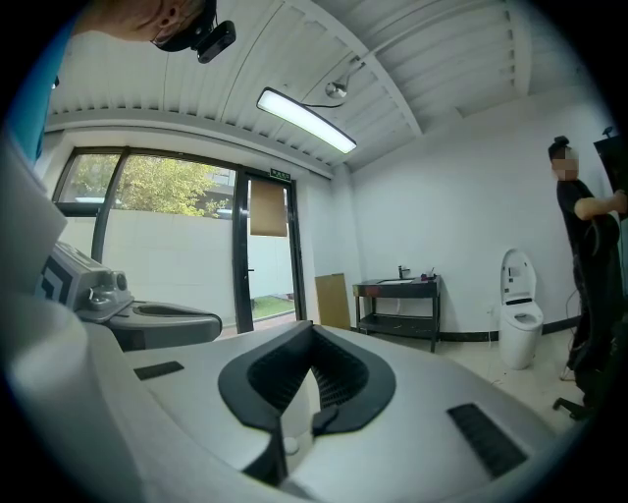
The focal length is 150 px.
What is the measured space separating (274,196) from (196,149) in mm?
1303

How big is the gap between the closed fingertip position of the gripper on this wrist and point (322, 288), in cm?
204.9

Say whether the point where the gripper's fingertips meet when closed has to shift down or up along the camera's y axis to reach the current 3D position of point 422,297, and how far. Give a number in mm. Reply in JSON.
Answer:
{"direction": "down", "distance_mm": 445}

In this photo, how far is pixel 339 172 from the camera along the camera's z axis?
8.445 feet

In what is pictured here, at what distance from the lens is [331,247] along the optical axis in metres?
2.390

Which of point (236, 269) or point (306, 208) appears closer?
point (236, 269)

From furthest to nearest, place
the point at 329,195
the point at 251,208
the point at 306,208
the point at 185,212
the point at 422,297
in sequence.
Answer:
1. the point at 329,195
2. the point at 306,208
3. the point at 251,208
4. the point at 185,212
5. the point at 422,297

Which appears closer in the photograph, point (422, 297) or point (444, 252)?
point (422, 297)

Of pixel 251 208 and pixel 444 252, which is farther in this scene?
pixel 251 208

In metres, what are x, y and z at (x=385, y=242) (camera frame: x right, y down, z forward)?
(1.093, -0.080, 2.094)

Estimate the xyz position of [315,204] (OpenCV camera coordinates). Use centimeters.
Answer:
(5.3, -68.7, 233.8)

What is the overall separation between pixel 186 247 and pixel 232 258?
0.565 meters

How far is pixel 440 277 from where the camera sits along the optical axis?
1.461 meters

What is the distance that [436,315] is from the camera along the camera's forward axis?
1170 millimetres

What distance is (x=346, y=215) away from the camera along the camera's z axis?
2.424 m

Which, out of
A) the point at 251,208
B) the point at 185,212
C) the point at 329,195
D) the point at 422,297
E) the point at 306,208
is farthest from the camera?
the point at 329,195

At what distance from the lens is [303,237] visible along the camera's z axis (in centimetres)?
230.4

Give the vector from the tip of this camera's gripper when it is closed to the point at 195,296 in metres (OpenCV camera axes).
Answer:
(-1.329, 0.507, 1.300)

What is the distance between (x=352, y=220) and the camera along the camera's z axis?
2340 millimetres

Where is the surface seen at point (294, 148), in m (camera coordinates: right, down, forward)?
(-0.274, -1.565, 2.101)

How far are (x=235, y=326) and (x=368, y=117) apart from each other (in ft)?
10.650

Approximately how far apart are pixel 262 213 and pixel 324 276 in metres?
1.297

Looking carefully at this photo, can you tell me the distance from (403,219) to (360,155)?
4.606 feet

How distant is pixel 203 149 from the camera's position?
145.3 cm

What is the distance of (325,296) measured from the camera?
6.831 feet

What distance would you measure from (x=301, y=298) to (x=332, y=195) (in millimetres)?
1893

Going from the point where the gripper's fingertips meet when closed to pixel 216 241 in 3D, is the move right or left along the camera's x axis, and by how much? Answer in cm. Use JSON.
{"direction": "left", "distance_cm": 118.2}
